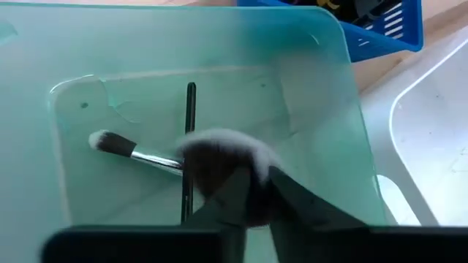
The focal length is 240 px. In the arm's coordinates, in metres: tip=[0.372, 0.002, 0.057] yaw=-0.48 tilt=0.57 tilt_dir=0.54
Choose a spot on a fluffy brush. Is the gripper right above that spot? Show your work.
Fluffy brush: at (219, 159)
Where the gripper would land: (219, 171)
Gap right in the image ≈ -0.013 m
Gap up in the image ≈ 0.008 m
Image right, in the arm's axes = (cos(yaw), sin(yaw)) = (cos(-0.48), sin(-0.48)) = (0.887, -0.462)
Image up, in the arm's axes = (-sin(yaw), cos(yaw)) = (0.462, 0.887)
Move = gap right × image right + gap up × image up = -0.013 × (0.887, -0.462) + 0.008 × (0.462, 0.887) = (-0.008, 0.013) m
New position = tip + move = (0.372, 0.002) + (-0.008, 0.013) = (0.364, 0.015) m
Distance to move = √((-0.008)² + 0.013²) = 0.015 m
Lined up (within 0.02 m)? 0.015 < 0.02, so yes
